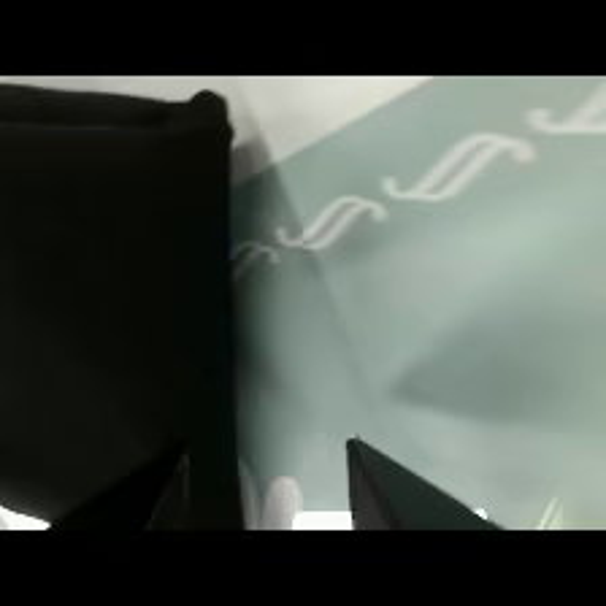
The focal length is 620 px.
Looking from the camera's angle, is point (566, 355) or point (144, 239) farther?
point (144, 239)

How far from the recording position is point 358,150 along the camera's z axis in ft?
0.49

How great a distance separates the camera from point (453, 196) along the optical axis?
140 millimetres

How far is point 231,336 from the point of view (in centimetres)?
20.0

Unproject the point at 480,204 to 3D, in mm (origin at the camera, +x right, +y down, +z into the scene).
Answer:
(48, -29, 137)

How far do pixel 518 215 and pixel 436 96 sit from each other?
1.23 inches

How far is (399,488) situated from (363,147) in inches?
3.33

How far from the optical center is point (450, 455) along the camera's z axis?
6.51 inches

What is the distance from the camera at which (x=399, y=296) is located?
15.8 cm

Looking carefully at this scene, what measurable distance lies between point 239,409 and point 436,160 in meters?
0.11

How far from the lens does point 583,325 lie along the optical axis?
0.436 feet

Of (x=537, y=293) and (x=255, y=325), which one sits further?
(x=255, y=325)

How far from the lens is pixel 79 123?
7.55 inches

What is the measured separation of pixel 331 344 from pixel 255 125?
0.209 ft

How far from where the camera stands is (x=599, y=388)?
136mm

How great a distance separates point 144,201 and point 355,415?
0.09 meters

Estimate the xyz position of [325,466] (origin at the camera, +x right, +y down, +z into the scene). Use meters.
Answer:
(0.020, 0.041, 0.196)

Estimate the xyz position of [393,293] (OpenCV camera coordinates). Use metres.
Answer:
(0.033, -0.011, 0.159)

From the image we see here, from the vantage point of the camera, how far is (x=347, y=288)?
0.17m

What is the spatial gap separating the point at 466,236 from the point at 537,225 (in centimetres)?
1.5
